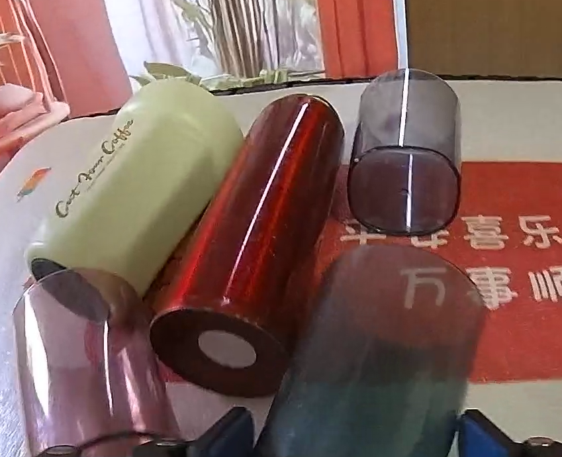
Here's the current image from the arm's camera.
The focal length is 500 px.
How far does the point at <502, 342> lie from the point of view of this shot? 20.7 cm
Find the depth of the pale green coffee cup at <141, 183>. 25.1 cm
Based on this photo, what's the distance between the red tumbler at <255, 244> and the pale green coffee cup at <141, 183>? 7.9 cm
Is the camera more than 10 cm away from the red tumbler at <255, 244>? Yes
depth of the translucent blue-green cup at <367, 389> 12.3 cm
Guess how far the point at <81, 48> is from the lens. 63.3 cm
